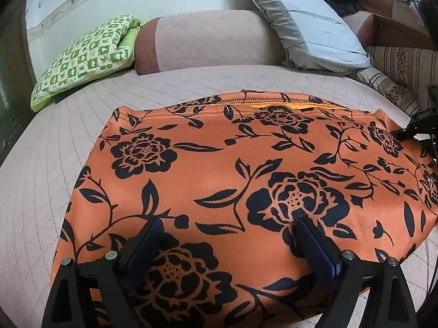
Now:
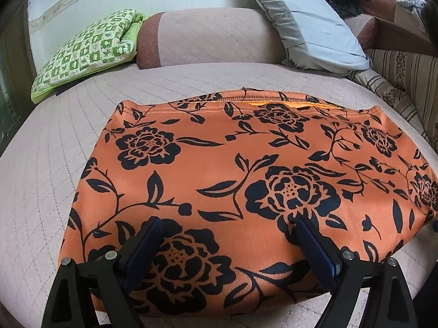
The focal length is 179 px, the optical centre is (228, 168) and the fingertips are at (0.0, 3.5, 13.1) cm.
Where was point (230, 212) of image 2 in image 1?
[230, 224]
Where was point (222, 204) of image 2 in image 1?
[222, 216]
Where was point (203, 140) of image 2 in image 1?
[201, 145]
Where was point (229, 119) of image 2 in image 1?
[229, 123]
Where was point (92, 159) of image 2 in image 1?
[86, 168]
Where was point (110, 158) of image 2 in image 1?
[104, 167]
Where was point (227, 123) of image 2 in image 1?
[227, 126]
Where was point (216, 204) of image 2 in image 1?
[215, 216]
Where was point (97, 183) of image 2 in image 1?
[90, 193]
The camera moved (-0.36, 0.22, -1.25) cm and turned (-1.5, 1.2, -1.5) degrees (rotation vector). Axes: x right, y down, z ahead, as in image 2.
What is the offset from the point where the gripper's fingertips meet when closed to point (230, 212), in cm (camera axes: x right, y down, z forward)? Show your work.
In image 1: (230, 224)
Lens distortion: small
Corrected for the turn = (230, 224) rotated by (1.5, -1.2, 1.5) degrees = (225, 219)
Parallax in y = 219 - 212 = 7 px, too small to triangulate
Depth by eye: about 13.7 cm
Right of the camera = (x - centre x) * depth / focal length = (230 - 228) * 13.7 / 179 = 0.2 cm
Down from the camera = (y - centre y) * depth / focal length = (212 - 168) * 13.7 / 179 = 3.4 cm
Offset = (right, down, depth) - fingertips = (0.2, 3.4, 13.7) - (0.0, 3.5, 13.1) = (0.2, -0.1, 0.6) cm
Would the fingertips close on that exact spot? maybe
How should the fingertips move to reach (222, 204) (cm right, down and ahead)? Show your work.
In image 1: (222, 216)
Lens distortion: small
Corrected for the turn = (222, 216) rotated by (1.5, -1.2, 1.5) degrees = (217, 211)
Parallax in y = 211 - 204 = 7 px, too small to triangulate
Depth by eye: about 14.2 cm
Right of the camera = (x - centre x) * depth / focal length = (222 - 228) * 14.2 / 179 = -0.5 cm
Down from the camera = (y - centre y) * depth / focal length = (204 - 168) * 14.2 / 179 = 2.9 cm
Offset = (right, down, depth) - fingertips = (-0.5, 2.9, 14.2) - (0.0, 3.5, 13.1) = (-0.5, -0.6, 1.1) cm
Would the fingertips close on that exact spot? maybe
